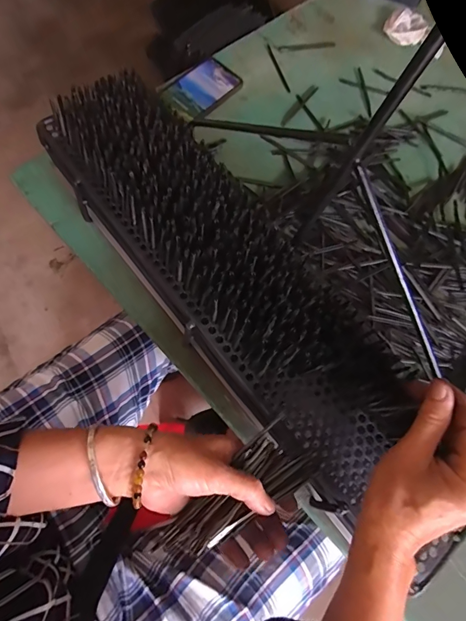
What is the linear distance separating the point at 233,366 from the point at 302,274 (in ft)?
0.37

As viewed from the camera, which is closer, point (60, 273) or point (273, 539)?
point (273, 539)

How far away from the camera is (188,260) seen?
1.216ft

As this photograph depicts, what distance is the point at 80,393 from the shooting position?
47.5 cm

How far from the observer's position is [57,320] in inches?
42.06

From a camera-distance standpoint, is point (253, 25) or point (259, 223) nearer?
point (259, 223)

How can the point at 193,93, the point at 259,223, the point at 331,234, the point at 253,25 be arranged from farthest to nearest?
1. the point at 253,25
2. the point at 193,93
3. the point at 331,234
4. the point at 259,223

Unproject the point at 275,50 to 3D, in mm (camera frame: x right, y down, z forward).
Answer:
(74, -447, 645)

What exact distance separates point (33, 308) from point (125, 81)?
0.82m

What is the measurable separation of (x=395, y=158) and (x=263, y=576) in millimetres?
602

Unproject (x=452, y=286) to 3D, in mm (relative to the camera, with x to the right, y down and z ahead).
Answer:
(302, -33, 529)

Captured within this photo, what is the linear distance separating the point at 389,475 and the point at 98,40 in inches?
64.00

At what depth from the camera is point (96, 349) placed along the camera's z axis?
0.51m

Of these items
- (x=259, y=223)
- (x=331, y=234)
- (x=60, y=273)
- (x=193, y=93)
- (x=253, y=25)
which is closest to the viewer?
(x=259, y=223)

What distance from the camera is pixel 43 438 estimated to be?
295mm

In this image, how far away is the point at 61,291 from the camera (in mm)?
1083

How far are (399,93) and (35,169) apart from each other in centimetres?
48.4

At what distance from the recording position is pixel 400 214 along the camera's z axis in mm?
554

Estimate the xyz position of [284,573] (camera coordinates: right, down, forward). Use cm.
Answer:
(5.9, 29.9, 44.2)

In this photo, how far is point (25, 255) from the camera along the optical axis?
1.12 meters

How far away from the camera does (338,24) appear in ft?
2.28

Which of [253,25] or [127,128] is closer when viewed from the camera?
[127,128]

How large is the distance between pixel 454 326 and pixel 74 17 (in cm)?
144.1
